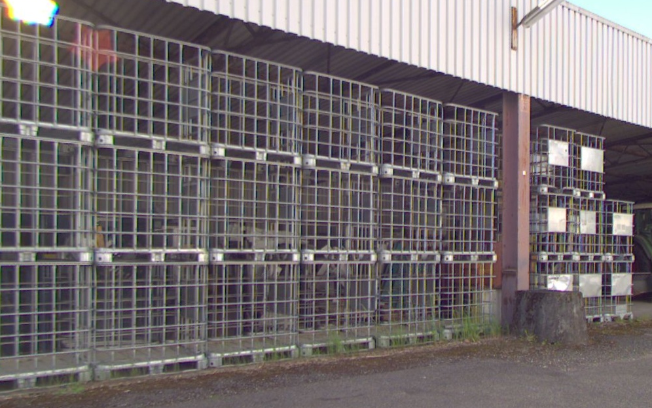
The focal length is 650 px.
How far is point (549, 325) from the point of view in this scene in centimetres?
951

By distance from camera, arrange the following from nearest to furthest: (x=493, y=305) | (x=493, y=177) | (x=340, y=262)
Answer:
(x=340, y=262)
(x=493, y=305)
(x=493, y=177)

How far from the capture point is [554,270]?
11.7 metres

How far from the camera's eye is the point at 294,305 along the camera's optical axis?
977 centimetres

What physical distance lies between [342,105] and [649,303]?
11.3 meters

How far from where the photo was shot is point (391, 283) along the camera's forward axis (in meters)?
10.7

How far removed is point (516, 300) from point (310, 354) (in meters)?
3.93

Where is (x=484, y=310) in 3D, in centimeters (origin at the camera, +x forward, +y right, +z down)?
(1016, 255, 163)

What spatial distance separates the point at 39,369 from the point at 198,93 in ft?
10.7

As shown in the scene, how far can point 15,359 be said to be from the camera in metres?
6.96

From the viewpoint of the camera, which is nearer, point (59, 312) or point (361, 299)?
point (59, 312)

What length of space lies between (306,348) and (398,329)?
164 cm

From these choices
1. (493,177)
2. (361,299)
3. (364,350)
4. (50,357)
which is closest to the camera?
(50,357)

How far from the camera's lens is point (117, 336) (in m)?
7.94

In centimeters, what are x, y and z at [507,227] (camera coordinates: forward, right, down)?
(1077, 306, 38)

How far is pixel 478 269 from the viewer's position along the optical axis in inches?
473

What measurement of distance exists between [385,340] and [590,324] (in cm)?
473

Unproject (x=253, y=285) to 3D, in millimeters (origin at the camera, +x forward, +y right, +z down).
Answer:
(8651, -937, 1039)

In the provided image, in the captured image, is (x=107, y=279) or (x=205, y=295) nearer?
(x=107, y=279)

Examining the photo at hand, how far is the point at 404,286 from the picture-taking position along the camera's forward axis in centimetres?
896

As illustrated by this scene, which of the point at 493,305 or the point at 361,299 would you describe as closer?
the point at 361,299

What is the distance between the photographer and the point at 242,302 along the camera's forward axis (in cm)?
753

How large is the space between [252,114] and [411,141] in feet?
8.60
